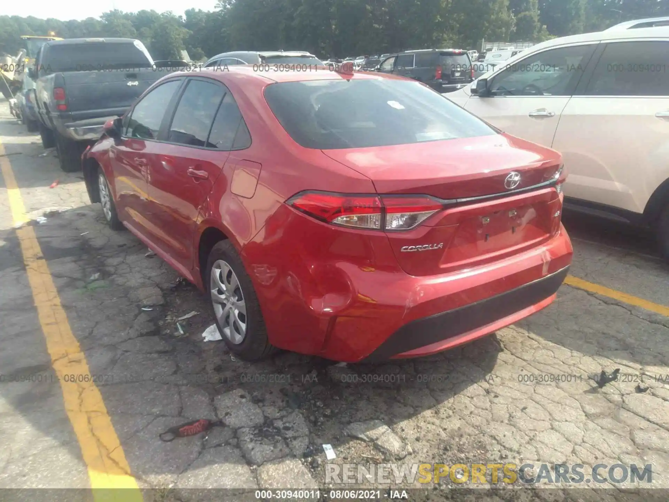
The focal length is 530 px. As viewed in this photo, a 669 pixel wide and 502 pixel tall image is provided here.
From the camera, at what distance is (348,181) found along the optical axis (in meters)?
2.32

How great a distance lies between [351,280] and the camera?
7.67 feet

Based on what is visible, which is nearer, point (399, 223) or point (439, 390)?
point (399, 223)

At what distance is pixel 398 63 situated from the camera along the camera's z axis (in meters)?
17.4

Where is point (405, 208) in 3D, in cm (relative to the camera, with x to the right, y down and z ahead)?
(31, -18, 228)

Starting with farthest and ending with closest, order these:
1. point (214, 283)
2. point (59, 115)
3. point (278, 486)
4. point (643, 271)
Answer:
1. point (59, 115)
2. point (643, 271)
3. point (214, 283)
4. point (278, 486)

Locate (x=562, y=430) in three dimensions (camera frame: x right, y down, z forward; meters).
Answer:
(1.12, 0.88, 2.58)

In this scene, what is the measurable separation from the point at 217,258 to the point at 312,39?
53566 millimetres

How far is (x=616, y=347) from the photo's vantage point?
3250 millimetres

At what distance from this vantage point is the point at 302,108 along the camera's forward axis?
293cm

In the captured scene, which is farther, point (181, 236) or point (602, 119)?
point (602, 119)

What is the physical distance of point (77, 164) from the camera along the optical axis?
866cm

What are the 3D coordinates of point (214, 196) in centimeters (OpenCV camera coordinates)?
(-69, -31, 303)

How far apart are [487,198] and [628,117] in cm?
253

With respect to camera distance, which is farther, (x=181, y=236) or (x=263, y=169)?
(x=181, y=236)

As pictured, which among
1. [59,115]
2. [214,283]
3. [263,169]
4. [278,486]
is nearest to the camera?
[278,486]

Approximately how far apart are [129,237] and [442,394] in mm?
3832

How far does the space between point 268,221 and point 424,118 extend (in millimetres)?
1231

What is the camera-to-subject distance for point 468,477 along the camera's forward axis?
232 centimetres

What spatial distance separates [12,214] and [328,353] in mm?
5368

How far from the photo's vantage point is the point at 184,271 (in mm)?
3662

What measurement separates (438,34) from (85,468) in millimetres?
50022

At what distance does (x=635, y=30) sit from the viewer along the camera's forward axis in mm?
4434
